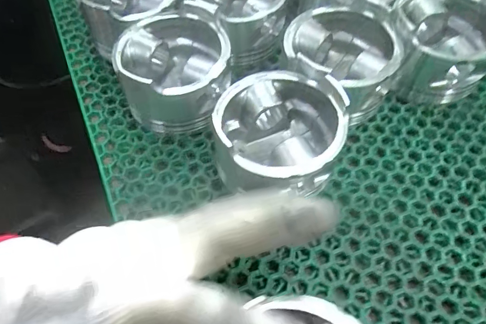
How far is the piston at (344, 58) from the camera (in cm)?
27.3
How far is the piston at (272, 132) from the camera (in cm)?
24.5
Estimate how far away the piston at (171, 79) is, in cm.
27.6
